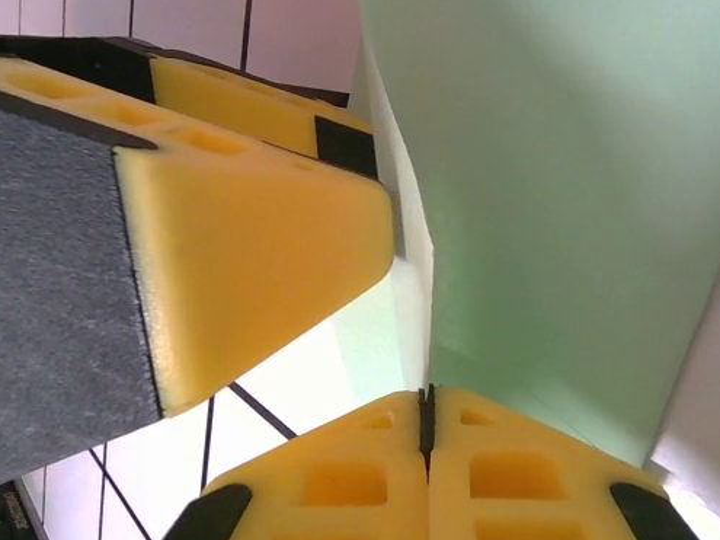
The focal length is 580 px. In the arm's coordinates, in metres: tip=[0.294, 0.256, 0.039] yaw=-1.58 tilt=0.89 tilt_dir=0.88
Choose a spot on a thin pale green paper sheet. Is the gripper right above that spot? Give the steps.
Thin pale green paper sheet: pixel (588, 24)
Where the gripper would land: (528, 388)
Error right in the image ≈ 0.016 m
Error up in the image ≈ 0.068 m
Image right, in the arm's axes = (cos(yaw), sin(yaw)) = (cos(-1.58), sin(-1.58)) = (-0.009, -1.000)
Image up, in the arm's axes = (-sin(yaw), cos(yaw)) = (1.000, -0.009)
Move = error right × image right + error up × image up = 0.016 × (-0.009, -1.000) + 0.068 × (1.000, -0.009) = (0.068, -0.017) m
Goal = tip + move = (0.294, 0.256) + (0.068, -0.017) = (0.362, 0.239) m
Length of the move = √(0.068² + (-0.017)²) = 0.070 m
Lined up (within 0.02 m)? 0.070 ≥ 0.02, so no
